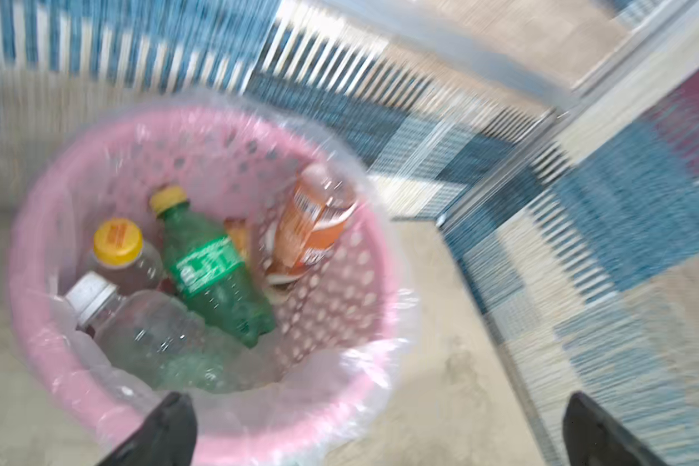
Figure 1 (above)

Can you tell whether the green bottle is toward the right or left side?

Left.

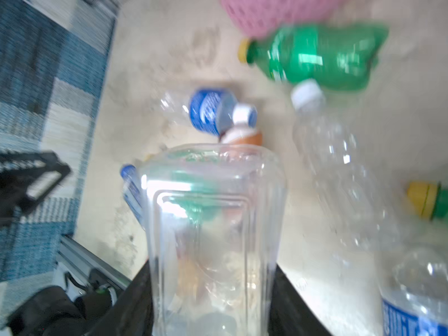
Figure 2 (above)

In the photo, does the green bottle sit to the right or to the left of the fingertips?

Right.

